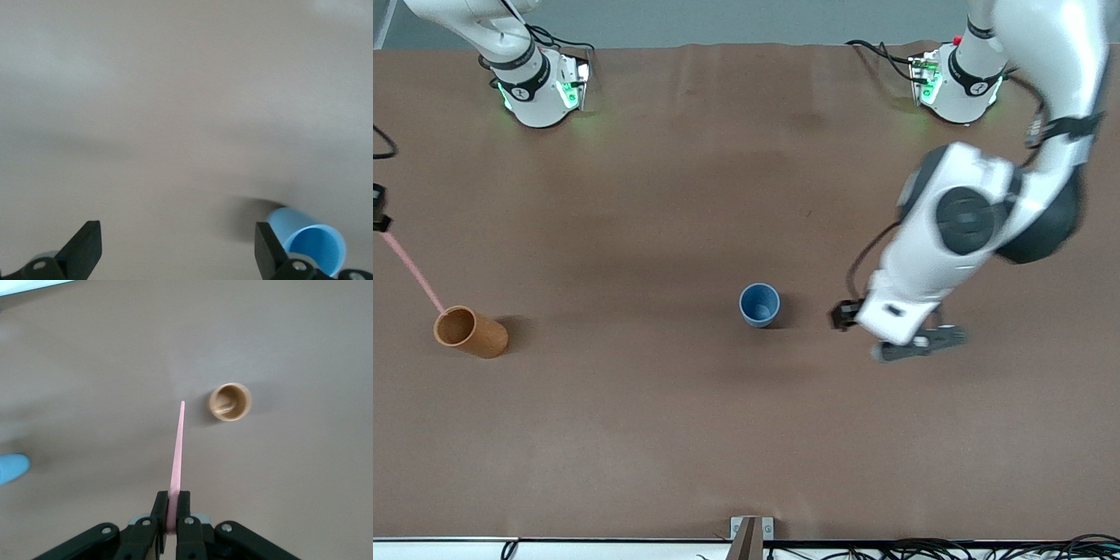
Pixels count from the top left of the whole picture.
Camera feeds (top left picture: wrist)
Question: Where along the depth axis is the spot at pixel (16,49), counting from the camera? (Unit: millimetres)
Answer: ~373mm

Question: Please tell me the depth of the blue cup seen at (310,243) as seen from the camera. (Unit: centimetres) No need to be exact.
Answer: ~37cm

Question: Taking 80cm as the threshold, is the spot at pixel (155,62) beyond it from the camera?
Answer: no

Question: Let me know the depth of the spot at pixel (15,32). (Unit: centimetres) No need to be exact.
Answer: ~37cm

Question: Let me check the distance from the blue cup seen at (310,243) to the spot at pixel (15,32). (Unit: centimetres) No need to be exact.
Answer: ~52cm

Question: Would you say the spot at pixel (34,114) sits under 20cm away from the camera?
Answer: no

